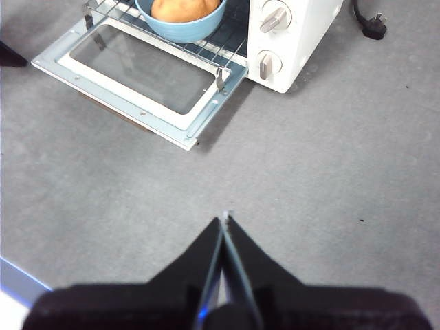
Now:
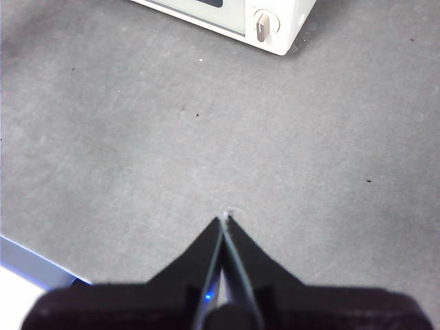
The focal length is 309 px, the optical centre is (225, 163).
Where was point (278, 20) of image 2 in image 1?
[281, 61]
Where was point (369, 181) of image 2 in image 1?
[362, 220]
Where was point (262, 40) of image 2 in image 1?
[264, 78]
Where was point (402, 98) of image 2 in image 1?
[396, 142]
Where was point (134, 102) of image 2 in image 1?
[137, 126]
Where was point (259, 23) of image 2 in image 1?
[263, 62]
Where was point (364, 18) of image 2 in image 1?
[362, 63]
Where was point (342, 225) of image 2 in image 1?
[334, 263]
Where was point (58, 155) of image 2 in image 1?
[57, 174]
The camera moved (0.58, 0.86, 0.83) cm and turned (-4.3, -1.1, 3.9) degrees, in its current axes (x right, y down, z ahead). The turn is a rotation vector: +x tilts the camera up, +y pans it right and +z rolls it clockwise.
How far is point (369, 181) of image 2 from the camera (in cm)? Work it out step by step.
Match in image 1: (362, 220)
Lens distortion: small
With the camera's turn undone = (362, 220) rotated by (4.3, 1.1, -3.9) degrees = (371, 187)
Parallax in y = 187 - 181 = 6 px, too small to triangulate
Depth by eye ≈ 39.8 cm
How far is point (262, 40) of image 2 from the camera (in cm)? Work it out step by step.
Match in image 1: (264, 78)
Lens distortion: small
With the camera's turn undone = (264, 78) rotated by (4.3, 1.1, -3.9) degrees = (264, 49)
Parallax in y = 49 - 40 = 9 px, too small to triangulate
Depth by eye ≈ 40.9 cm
